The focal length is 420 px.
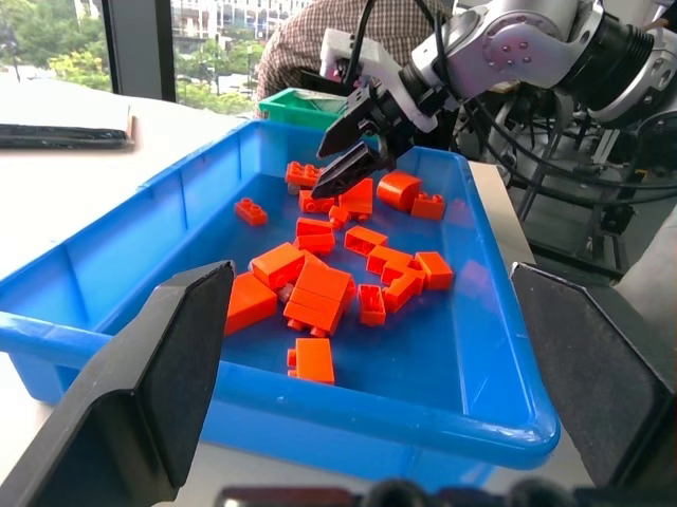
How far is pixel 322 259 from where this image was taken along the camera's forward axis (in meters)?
0.31

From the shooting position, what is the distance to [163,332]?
0.07 metres

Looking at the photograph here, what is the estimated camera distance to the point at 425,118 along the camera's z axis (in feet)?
1.04

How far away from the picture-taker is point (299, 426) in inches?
5.94

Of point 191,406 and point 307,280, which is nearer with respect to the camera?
point 191,406

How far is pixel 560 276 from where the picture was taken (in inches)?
3.32

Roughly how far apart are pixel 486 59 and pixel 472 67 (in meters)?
0.01

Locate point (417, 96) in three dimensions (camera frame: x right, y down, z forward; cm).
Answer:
(5.9, -12.0, 31.0)

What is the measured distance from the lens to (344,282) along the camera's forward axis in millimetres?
239

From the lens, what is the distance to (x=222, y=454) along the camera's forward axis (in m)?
0.17

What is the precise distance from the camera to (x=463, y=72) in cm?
28.8

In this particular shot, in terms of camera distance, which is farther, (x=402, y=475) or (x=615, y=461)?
(x=402, y=475)

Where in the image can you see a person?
(316, 31)

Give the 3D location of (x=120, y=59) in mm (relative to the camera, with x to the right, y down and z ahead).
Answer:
(-459, -418, 870)

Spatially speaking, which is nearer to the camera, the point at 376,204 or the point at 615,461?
the point at 615,461

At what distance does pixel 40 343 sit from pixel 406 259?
0.725ft

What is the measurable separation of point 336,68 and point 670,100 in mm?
225

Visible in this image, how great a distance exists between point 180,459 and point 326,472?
0.12 metres
